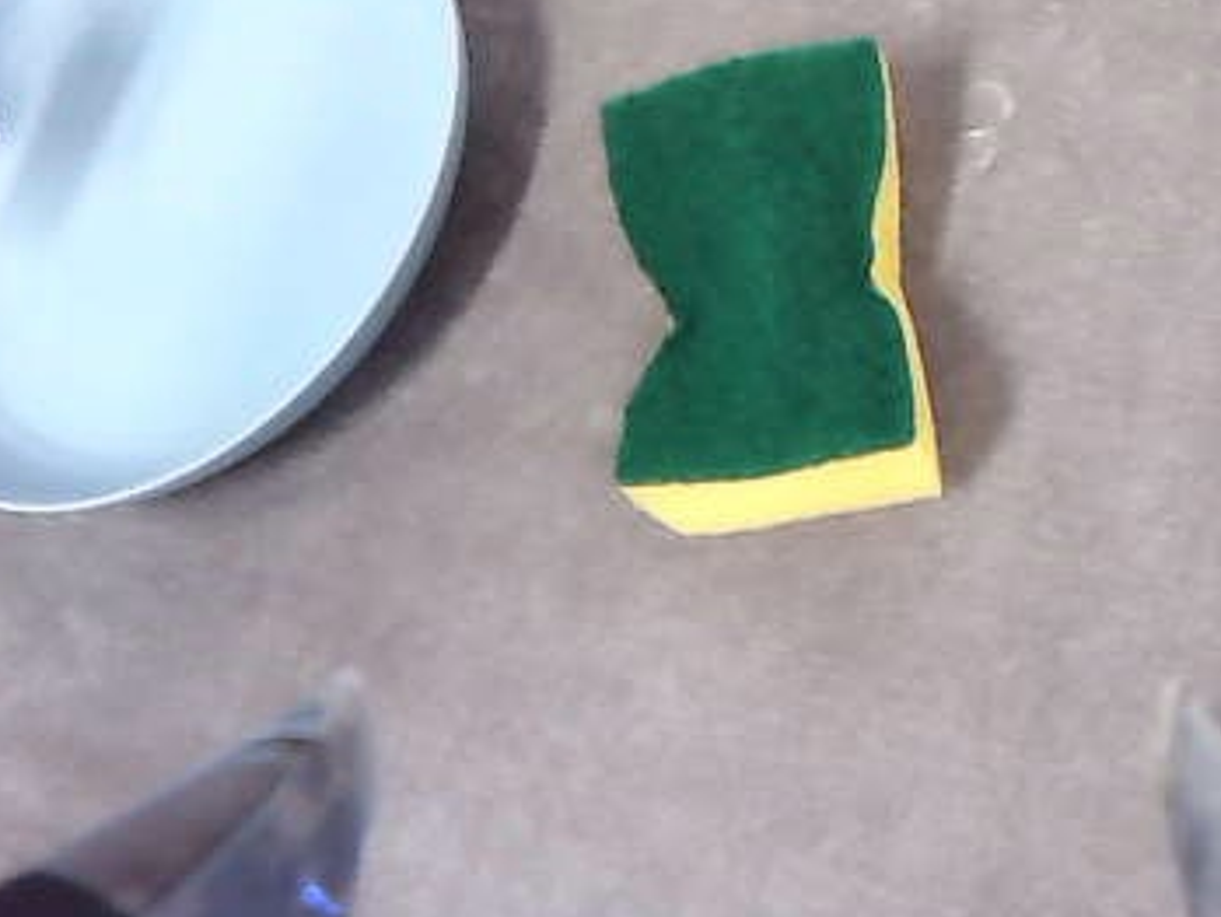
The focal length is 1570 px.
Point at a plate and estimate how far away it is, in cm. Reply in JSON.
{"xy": [211, 50], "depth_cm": 45.3}
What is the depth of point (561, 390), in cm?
38.5
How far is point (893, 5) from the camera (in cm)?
38.5
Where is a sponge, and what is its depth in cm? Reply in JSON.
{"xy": [781, 407], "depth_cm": 32.6}
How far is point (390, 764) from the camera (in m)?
0.370
